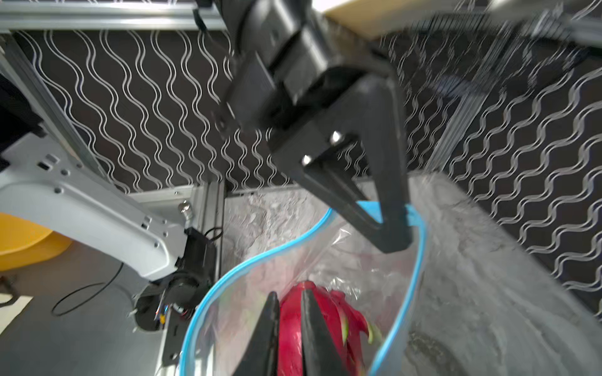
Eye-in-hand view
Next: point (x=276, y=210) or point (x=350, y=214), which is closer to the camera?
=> point (x=350, y=214)
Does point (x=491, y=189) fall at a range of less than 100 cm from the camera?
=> yes
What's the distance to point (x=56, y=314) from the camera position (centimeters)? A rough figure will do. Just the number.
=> 37
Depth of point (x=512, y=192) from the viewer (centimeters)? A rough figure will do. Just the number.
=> 55
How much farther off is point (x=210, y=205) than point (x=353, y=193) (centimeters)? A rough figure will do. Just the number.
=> 44
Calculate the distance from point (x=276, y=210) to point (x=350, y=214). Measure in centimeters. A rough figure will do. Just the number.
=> 46
